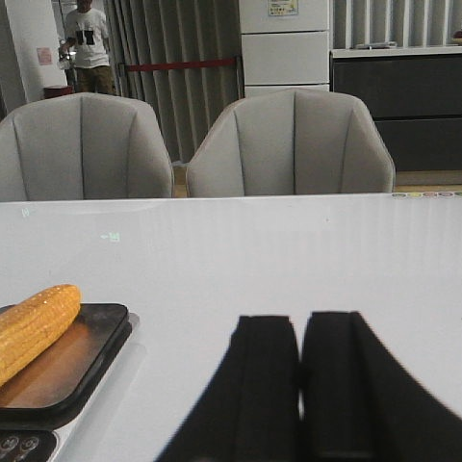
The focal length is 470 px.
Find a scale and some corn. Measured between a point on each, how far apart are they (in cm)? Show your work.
Scale: at (32, 416), depth ≈ 33.3 cm
Corn: at (23, 331), depth ≈ 36.4 cm
Gap across the image ≈ 5.7 cm
Depth gap = 36.4 - 33.3 = 3.1 cm
Distance = sqrt(gap across the image^2 + depth gap^2) = sqrt(5.7^2 + 3.1^2) = 6.5 cm
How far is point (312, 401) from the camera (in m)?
0.09
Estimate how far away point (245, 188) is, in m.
1.15
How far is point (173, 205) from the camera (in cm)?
85.5
